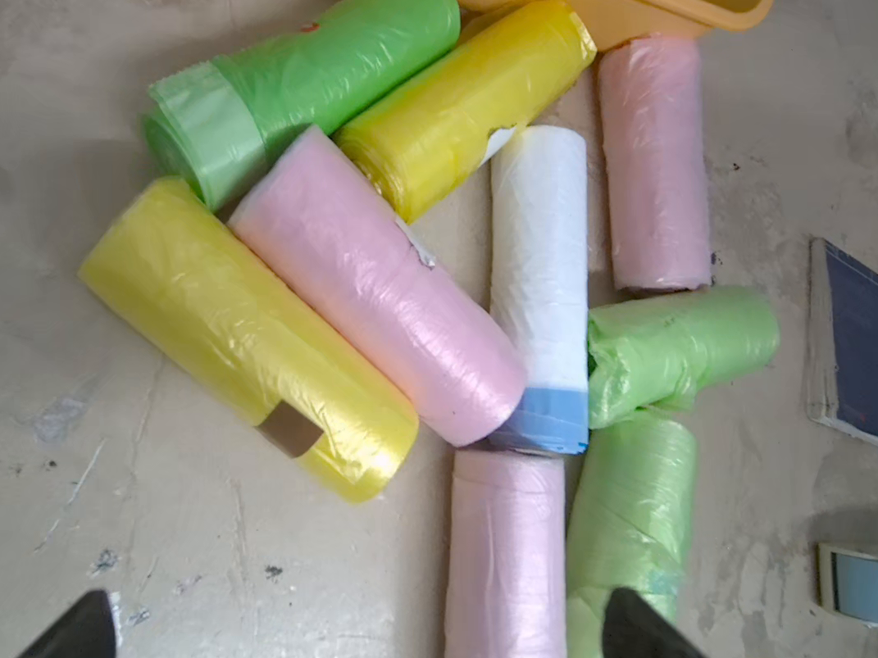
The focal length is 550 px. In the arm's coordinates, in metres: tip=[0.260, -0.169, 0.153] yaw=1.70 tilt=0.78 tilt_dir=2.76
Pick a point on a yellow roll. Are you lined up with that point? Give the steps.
Yellow roll: pixel (166, 268)
Going straight down, the gripper lands at: (214, 503)
Gap right in the image ≈ -0.026 m
Gap up in the image ≈ 0.076 m
Image right, in the arm's axes = (cos(yaw), sin(yaw)) = (cos(1.70), sin(1.70)) = (-0.129, 0.992)
Image up, in the arm's axes = (-sin(yaw), cos(yaw)) = (-0.992, -0.129)
Move = gap right × image right + gap up × image up = -0.026 × (-0.129, 0.992) + 0.076 × (-0.992, -0.129) = (-0.072, -0.036) m
New position = tip + move = (0.260, -0.169) + (-0.072, -0.036) = (0.188, -0.205) m
Length of the move = √((-0.072)² + (-0.036)²) = 0.080 m
Lined up (within 0.02 m)? 0.080 ≥ 0.02, so no
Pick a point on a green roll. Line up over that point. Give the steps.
Green roll: pixel (675, 343)
Going straight down, the gripper lands at: (214, 503)
Gap right in the image ≈ 0.209 m
Gap up in the image ≈ 0.062 m
Image right, in the arm's axes = (cos(yaw), sin(yaw)) = (cos(1.70), sin(1.70)) = (-0.129, 0.992)
Image up, in the arm's axes = (-sin(yaw), cos(yaw)) = (-0.992, -0.129)
Move = gap right × image right + gap up × image up = 0.209 × (-0.129, 0.992) + 0.062 × (-0.992, -0.129) = (-0.088, 0.199) m
New position = tip + move = (0.260, -0.169) + (-0.088, 0.199) = (0.172, 0.030) m
Length of the move = √((-0.088)² + 0.199²) = 0.218 m
Lined up already (within 0.02 m)? 0.218 ≥ 0.02, so no
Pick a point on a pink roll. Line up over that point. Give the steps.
Pink roll: pixel (314, 220)
Going straight down, the gripper lands at: (214, 503)
Gap right in the image ≈ 0.023 m
Gap up in the image ≈ 0.096 m
Image right, in the arm's axes = (cos(yaw), sin(yaw)) = (cos(1.70), sin(1.70)) = (-0.129, 0.992)
Image up, in the arm's axes = (-sin(yaw), cos(yaw)) = (-0.992, -0.129)
Move = gap right × image right + gap up × image up = 0.023 × (-0.129, 0.992) + 0.096 × (-0.992, -0.129) = (-0.098, 0.010) m
New position = tip + move = (0.260, -0.169) + (-0.098, 0.010) = (0.162, -0.159) m
Length of the move = √((-0.098)² + 0.010²) = 0.099 m
Lined up already (within 0.02 m)? 0.099 ≥ 0.02, so no
